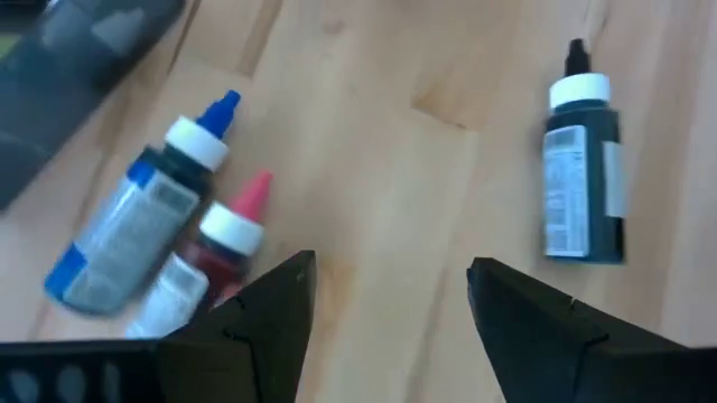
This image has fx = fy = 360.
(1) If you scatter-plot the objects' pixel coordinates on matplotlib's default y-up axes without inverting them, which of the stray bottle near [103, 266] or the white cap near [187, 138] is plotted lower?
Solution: The white cap.
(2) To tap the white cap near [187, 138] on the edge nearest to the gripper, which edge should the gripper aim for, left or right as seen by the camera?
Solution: Right.
